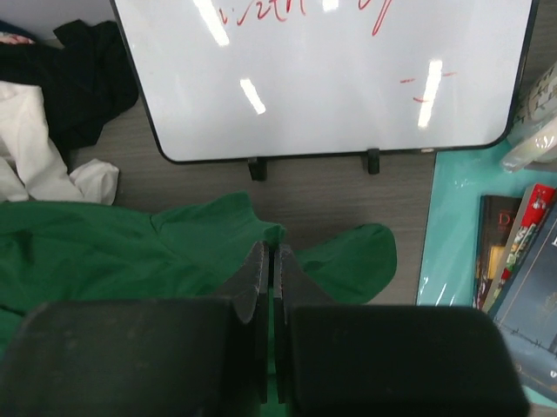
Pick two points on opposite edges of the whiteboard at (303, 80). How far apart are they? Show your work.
True span ≈ 41.2 cm
Endpoints: (139, 80), (516, 80)
Span in pixels = 516 - 139 = 377 px
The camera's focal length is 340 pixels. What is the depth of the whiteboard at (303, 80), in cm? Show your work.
Distance from the camera = focal length · true span / span in pixels = 340 · 41.2 / 377 = 37.2 cm
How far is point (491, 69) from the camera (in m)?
0.334
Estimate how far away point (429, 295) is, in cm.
39.3
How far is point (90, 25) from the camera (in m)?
0.527
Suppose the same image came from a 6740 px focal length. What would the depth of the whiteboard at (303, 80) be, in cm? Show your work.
Distance from the camera = focal length · true span / span in pixels = 6740 · 41.2 / 377 = 736.6 cm
